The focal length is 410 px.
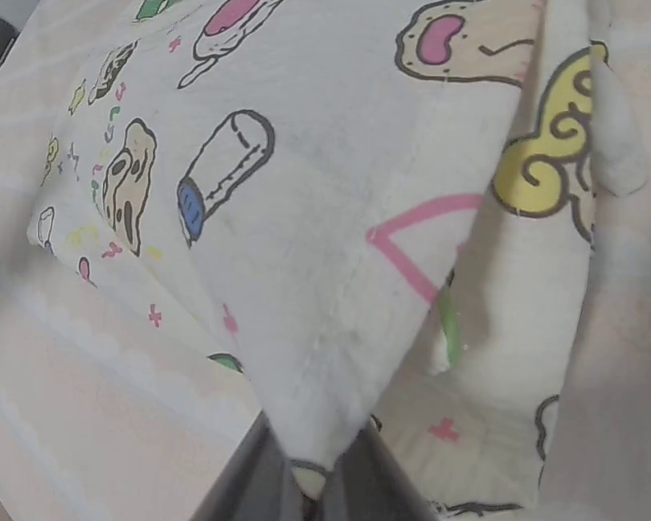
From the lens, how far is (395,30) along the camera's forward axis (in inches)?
3.13

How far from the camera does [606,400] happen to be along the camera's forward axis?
94 millimetres

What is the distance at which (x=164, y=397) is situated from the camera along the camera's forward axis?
6.53 inches

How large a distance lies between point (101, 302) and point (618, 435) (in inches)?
8.66

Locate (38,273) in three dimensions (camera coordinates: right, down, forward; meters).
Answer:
(-0.193, 0.016, 0.247)

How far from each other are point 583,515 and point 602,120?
0.337 feet

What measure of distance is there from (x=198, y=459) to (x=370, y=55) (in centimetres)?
14.9

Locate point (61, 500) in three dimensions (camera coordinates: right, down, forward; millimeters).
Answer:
(-133, 131, 182)

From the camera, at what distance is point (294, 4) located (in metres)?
0.10

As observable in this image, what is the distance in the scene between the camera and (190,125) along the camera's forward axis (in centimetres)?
10.4

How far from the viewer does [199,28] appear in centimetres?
12.2

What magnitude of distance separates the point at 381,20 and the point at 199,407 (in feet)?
0.48

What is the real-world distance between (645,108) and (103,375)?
0.24 metres

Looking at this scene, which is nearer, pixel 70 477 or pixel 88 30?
pixel 70 477

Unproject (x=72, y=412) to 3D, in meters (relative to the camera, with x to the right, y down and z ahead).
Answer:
(-0.129, 0.084, 0.193)

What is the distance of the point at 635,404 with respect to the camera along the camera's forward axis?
91 mm

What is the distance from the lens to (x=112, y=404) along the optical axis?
0.590 ft

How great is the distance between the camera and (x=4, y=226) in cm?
30.5

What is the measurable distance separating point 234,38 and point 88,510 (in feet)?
0.71
